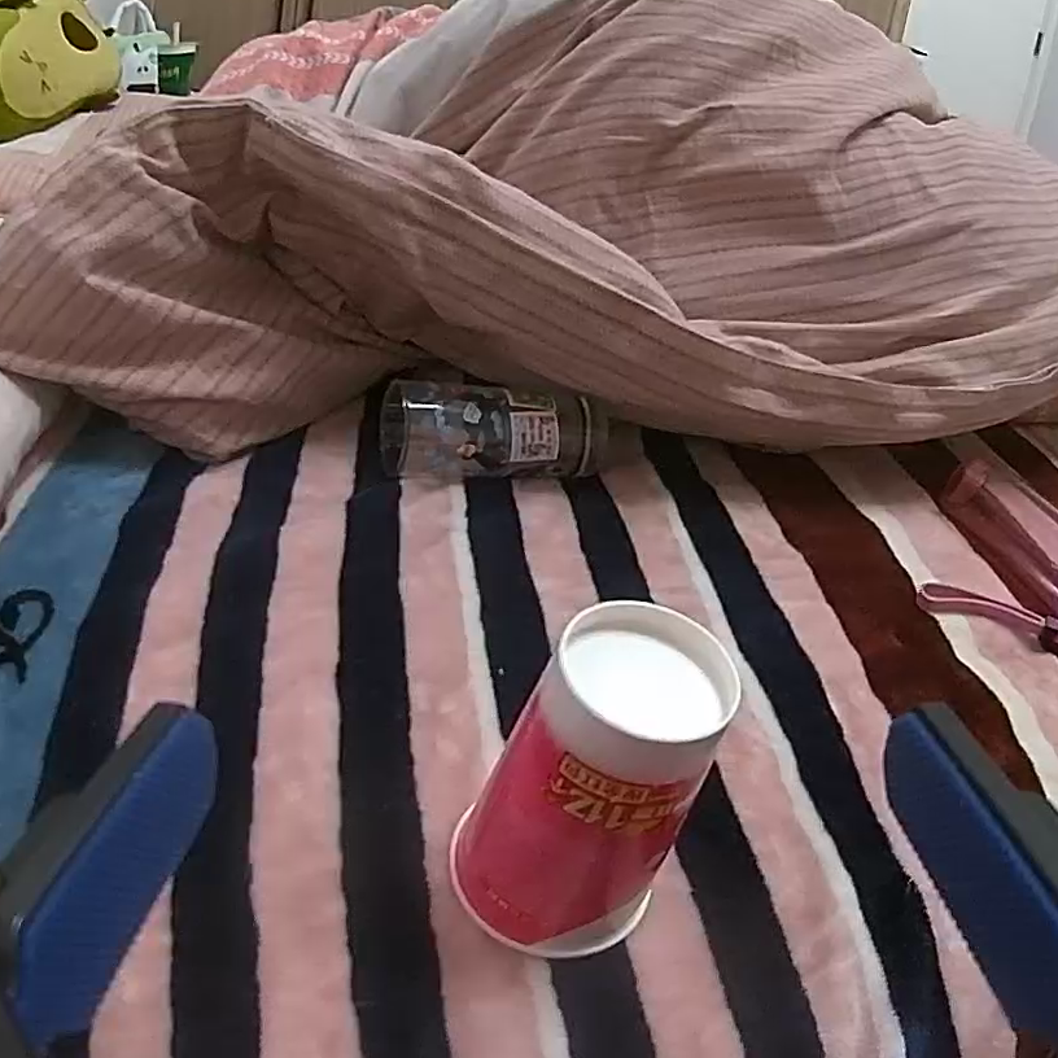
1. Which object has less sideways clearance from the picture's left border, the green plush toy at <31, 57> or the bottle at <457, 432>? Return JSON.
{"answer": "the green plush toy"}
2. Split the photo with one vertical cut so the bottle at <457, 432> and the green plush toy at <31, 57> land in different parts: is the green plush toy at <31, 57> in the right or left part? Return JSON.
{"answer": "left"}
